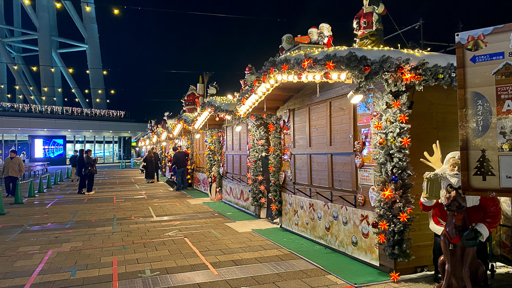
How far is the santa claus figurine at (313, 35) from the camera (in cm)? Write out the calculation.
Edge pixels: (313, 26), (313, 44)
Physical size ≈ 36.1 cm
Size in the image = 44 - 26 = 18 px
Focal length ≈ 360 px
Depth = focal length * physical size / size in the image = 360 * 36.1 / 18 = 722.0 cm
